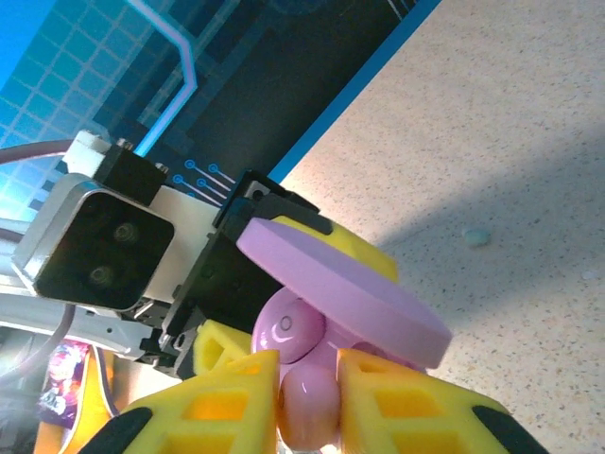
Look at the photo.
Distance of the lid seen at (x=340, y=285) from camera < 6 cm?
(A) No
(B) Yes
(A) No
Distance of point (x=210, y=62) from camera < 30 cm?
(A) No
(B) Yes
(A) No
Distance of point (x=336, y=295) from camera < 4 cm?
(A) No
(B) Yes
(A) No
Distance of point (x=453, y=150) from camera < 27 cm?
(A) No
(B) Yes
(A) No
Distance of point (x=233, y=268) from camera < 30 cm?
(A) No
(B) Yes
(B) Yes
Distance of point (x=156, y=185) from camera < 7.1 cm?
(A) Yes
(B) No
(B) No
